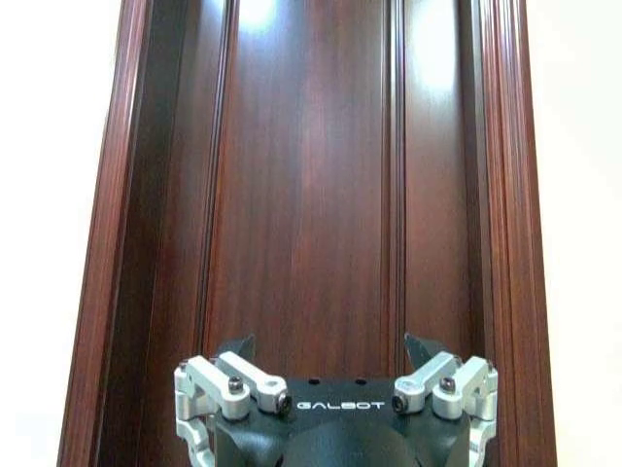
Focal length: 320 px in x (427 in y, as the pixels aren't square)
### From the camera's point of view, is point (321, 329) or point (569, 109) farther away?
point (321, 329)

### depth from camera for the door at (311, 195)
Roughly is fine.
~26 inches

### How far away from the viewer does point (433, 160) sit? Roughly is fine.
~24 inches

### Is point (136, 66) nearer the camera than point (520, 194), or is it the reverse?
point (520, 194)

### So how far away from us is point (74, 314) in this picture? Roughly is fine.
~25 inches

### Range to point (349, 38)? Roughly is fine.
~27 inches

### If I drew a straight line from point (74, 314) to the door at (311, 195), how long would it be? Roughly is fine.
~20 inches

